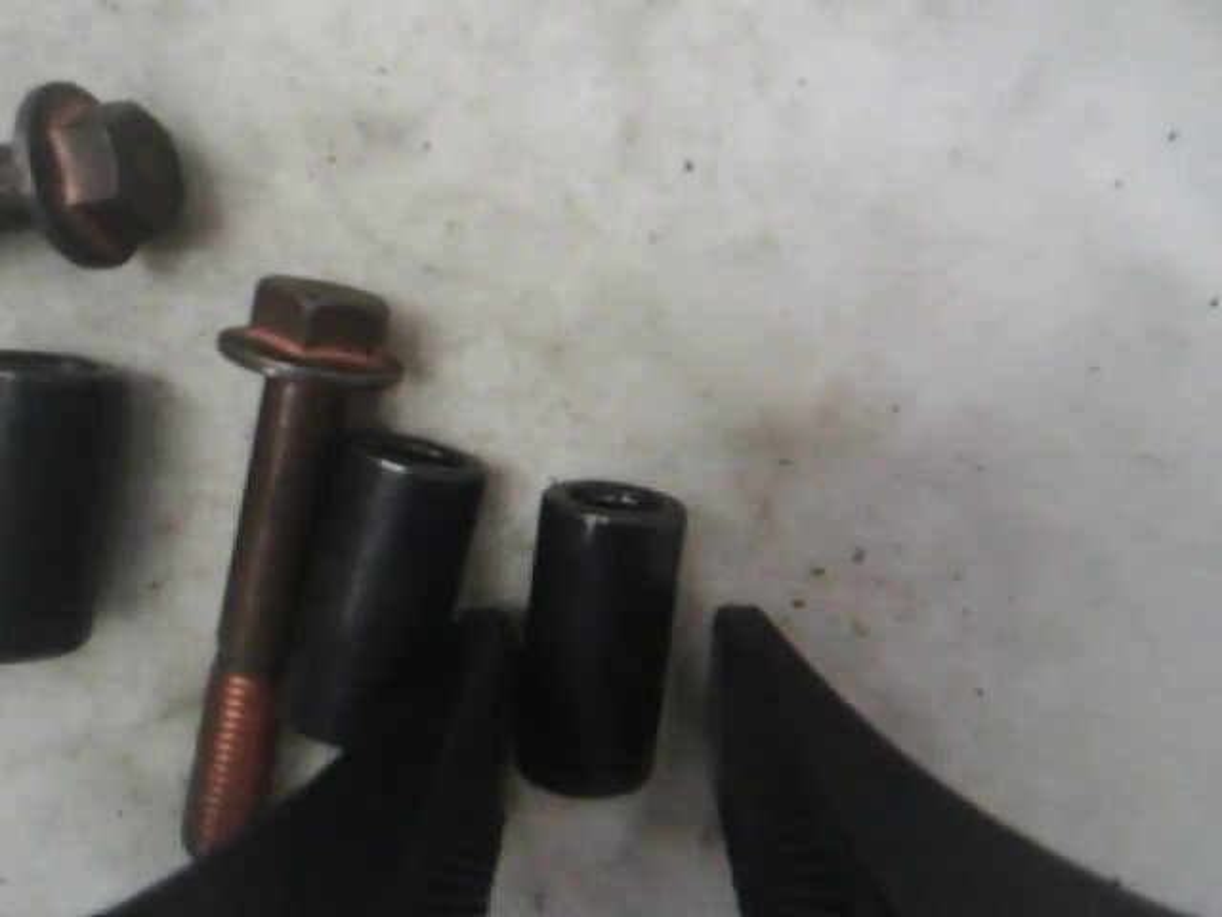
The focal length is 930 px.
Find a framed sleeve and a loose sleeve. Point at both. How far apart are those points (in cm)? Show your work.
Framed sleeve: at (598, 572), depth ≈ 10.5 cm
Loose sleeve: at (41, 499), depth ≈ 10.5 cm
Gap across the image ≈ 6.3 cm
Depth gap = 10.5 − 10.5 = 0.0 cm
Straight-line distance = √(gap across the image² + depth gap²) = √(6.3² + 0.0²) = 6.3 cm
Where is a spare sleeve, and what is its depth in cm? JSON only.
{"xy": [382, 572], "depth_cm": 10.4}
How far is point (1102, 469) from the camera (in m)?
0.119
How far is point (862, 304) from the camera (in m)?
0.116
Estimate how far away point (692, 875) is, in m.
0.126
